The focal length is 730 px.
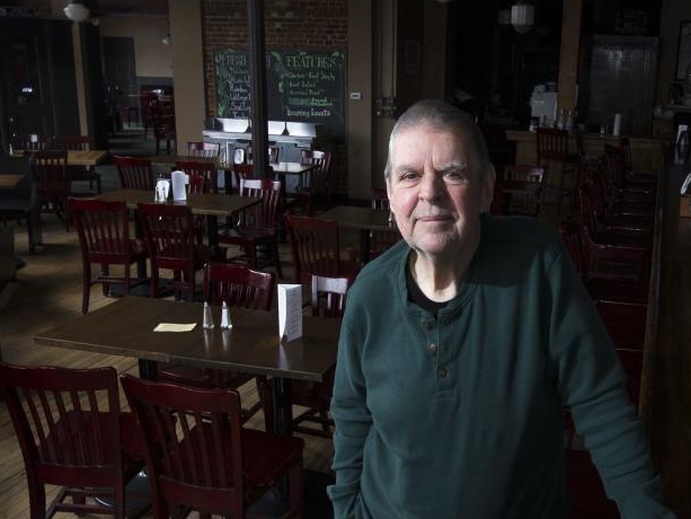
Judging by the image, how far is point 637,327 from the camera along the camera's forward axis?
126 inches

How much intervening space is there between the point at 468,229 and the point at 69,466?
1.99m

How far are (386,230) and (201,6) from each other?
257 inches

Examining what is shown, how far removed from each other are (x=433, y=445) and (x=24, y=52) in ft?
35.3

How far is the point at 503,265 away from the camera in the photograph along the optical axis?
4.04ft

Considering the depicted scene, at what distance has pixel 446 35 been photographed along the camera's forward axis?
10.1 m

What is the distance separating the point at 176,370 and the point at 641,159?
716 cm

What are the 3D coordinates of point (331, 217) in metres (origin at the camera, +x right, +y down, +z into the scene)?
(-0.08, -0.31, 5.46)

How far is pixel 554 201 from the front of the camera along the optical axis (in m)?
8.70

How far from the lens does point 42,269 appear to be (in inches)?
271

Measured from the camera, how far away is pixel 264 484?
2.57 meters

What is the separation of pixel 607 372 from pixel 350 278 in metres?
2.50

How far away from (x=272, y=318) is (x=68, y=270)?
416 centimetres

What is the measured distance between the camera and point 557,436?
1.28 m

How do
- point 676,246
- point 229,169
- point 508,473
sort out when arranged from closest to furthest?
1. point 508,473
2. point 676,246
3. point 229,169

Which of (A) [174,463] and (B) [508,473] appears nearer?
(B) [508,473]

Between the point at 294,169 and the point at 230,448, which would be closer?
the point at 230,448

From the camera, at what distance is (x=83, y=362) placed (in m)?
4.70

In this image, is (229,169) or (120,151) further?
(120,151)

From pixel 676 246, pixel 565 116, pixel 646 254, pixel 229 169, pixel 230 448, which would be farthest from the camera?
pixel 565 116

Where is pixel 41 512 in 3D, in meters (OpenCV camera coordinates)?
(-1.06, 0.90, 2.77)

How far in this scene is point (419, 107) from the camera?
50.7 inches

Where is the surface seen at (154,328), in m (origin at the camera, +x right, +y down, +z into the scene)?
(-0.76, 0.28, 3.12)
